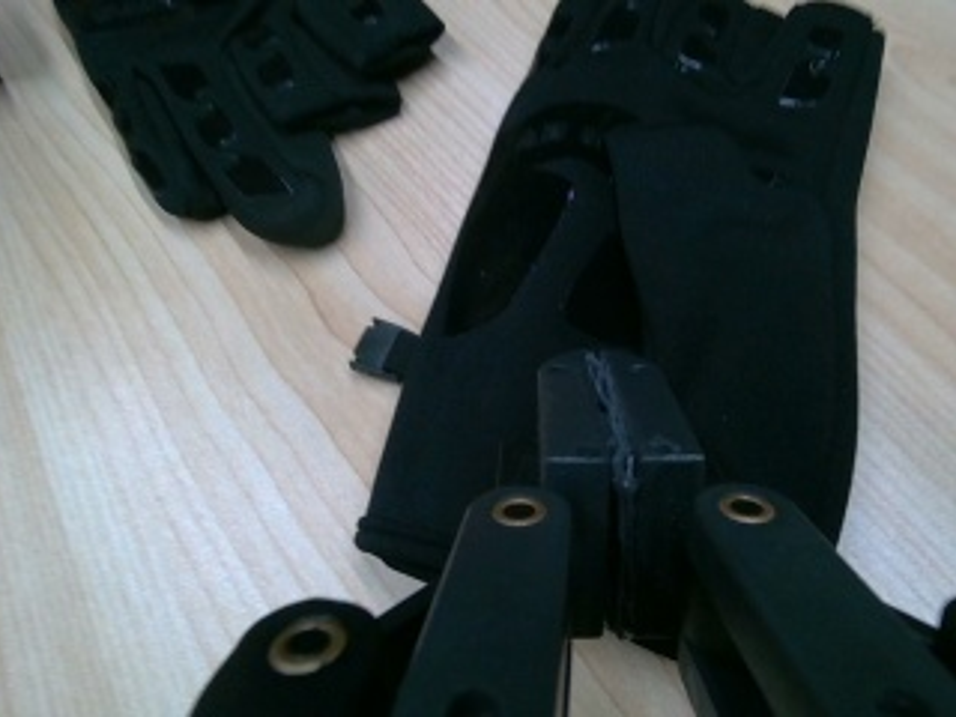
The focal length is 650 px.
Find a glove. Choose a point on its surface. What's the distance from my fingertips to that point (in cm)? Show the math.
Where the fingertips would meet: pixel (591, 396), depth ≈ 11.2 cm
Glove: pixel (658, 243), depth ≈ 15.3 cm
Ahead = object depth - fingertip depth = 15.3 - 11.2 = 4.1 cm
Right of the fingertips ≈ 1.9 cm
Down from the fingertips ≈ -3.3 cm
Distance = √(ahead² + right² + down²) = √(4.1² + 1.9² + (-3.3)²) = 5.6 cm
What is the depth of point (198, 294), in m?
0.17
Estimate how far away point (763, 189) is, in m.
0.16
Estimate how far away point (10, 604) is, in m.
0.13
